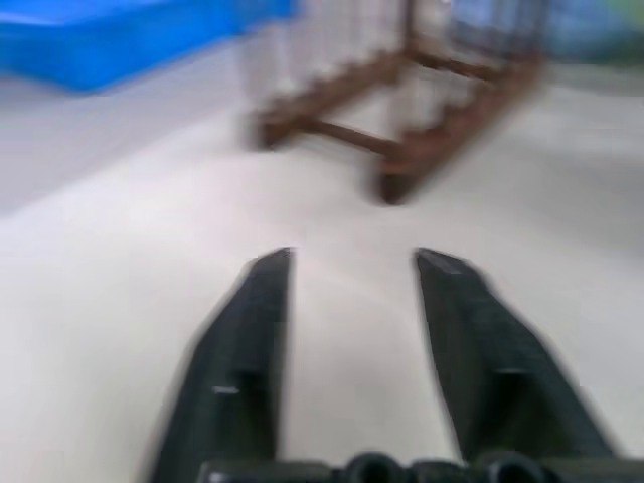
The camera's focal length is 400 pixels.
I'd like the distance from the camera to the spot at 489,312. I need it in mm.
Approx. 72 mm.
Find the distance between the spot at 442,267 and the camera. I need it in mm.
Approx. 88 mm.
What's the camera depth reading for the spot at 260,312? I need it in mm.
Approx. 71 mm.
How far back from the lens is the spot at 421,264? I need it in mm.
Approx. 99 mm.
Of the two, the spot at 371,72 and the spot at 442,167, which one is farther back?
The spot at 371,72.
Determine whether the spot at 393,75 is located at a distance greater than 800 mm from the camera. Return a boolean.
False
